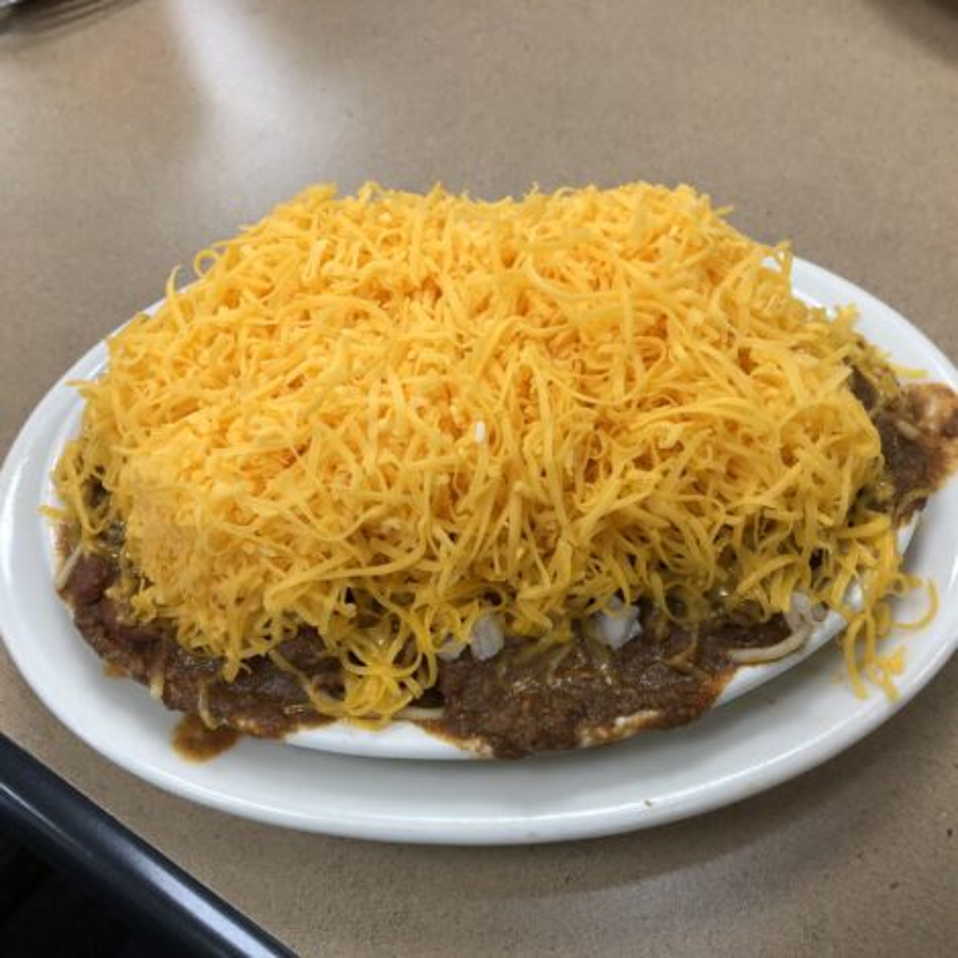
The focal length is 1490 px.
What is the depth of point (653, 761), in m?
0.37
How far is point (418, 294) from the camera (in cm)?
40.2
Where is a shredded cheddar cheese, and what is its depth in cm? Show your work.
Pixel: (480, 435)
Endpoints: (70, 447), (871, 422)
Size in pixels = √((871 - 70)² + (447 - 422)²) = 801 px
Physical size ≈ 20.0 cm
Depth = focal length × physical size / size in pixels = 1490 × 20.0 / 801 = 37.2 cm
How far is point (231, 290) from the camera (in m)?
0.42
